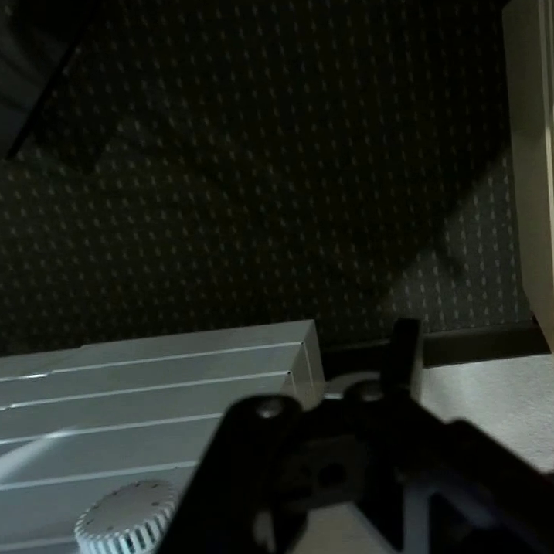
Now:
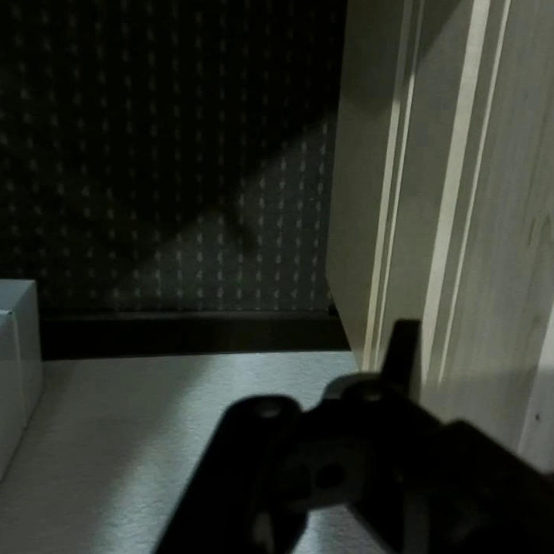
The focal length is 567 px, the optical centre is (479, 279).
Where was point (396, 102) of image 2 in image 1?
[547, 128]
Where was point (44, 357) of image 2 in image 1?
[326, 379]
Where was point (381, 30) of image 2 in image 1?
[529, 71]
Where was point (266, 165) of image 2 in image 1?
[462, 203]
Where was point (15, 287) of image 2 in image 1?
[301, 325]
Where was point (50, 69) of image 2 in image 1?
[304, 165]
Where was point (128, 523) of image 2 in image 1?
hidden
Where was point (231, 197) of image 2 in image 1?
[439, 235]
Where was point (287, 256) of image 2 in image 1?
[490, 277]
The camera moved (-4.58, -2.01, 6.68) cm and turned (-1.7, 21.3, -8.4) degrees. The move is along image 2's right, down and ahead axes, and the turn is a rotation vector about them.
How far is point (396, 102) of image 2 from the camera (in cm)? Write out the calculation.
Match in image 1: (547, 128)
Lens distortion: small
Without the rotation = (547, 128) rotated by (1.7, -21.3, 8.4) degrees = (357, 103)
Parallax in x = 357 - 396 = -39 px
Pixels from centre = 357 - 479 = -122 px
Depth = (focal length * move right - pixels from centre * move ahead) / parallax = (567 * (-4.58) - (-122) * 6.68) / (-39) = (-2596.86 - (-814.96)) / (-39) = -1781.9 / (-39) = 45.7 cm
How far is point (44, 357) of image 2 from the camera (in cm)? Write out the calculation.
Match in image 1: (326, 379)
Lens distortion: small
Without the rotation = (326, 379) rotated by (1.7, -21.3, 8.4) degrees = (47, 335)
Parallax in y = 335 - 357 = -22 px
Pixels from centre = 335 - 279 = 56 px
Depth = (focal length * move down - pixels from centre * move ahead) / parallax = (567 * (-2.01) - 56 * 6.68) / (-22) = (-1139.67 - 374.08) / (-22) = -1513.75 / (-22) = 68.8 cm
